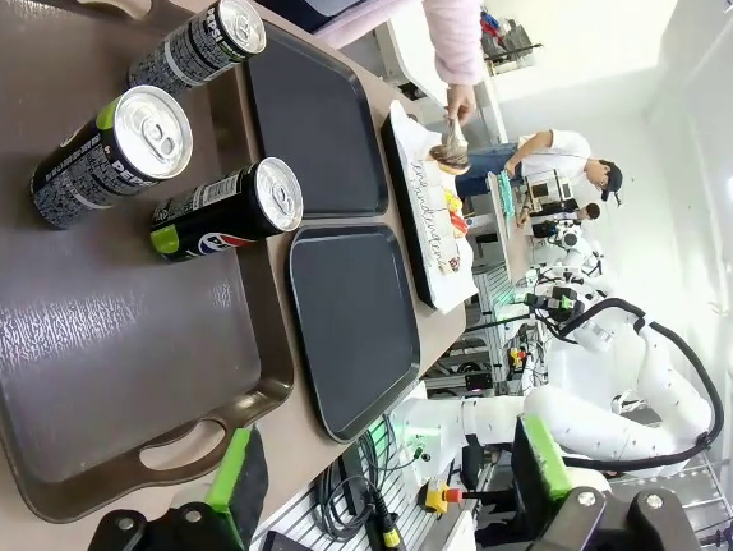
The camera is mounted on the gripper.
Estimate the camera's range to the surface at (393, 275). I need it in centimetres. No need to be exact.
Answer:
77 cm.
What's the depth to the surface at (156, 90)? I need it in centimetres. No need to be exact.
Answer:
21 cm.
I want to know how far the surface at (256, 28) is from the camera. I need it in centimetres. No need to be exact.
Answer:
31 cm.
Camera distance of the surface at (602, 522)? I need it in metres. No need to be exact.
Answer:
0.08 m.
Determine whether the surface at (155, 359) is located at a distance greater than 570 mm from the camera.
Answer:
No.
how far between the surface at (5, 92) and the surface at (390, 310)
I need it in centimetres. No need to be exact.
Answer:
60 cm.
